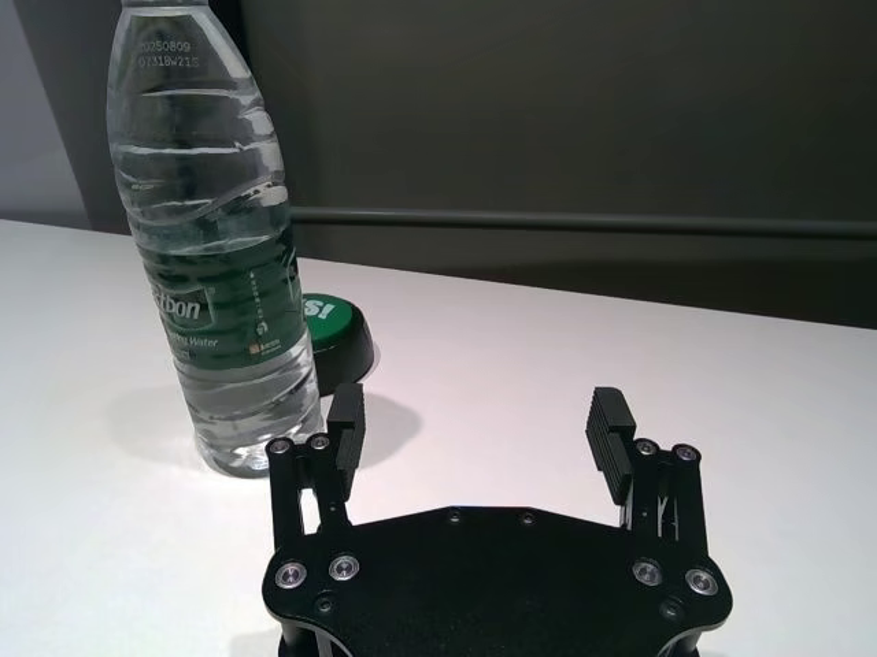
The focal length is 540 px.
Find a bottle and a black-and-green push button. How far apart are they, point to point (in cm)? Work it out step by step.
Bottle: at (193, 143), depth ≈ 19.8 cm
Black-and-green push button: at (336, 322), depth ≈ 34.0 cm
Gap across the image ≈ 6.8 cm
Depth gap = 34.0 − 19.8 = 14.2 cm
Straight-line distance = √(gap across the image² + depth gap²) = √(6.8² + 14.2²) = 15.7 cm
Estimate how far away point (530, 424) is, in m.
0.319
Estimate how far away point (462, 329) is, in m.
0.413
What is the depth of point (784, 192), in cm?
84.8
